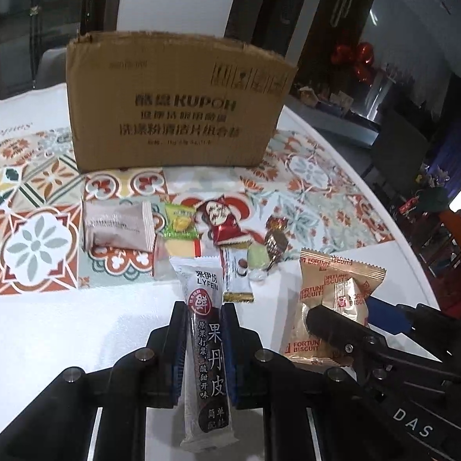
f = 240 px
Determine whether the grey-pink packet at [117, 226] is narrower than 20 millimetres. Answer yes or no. No.
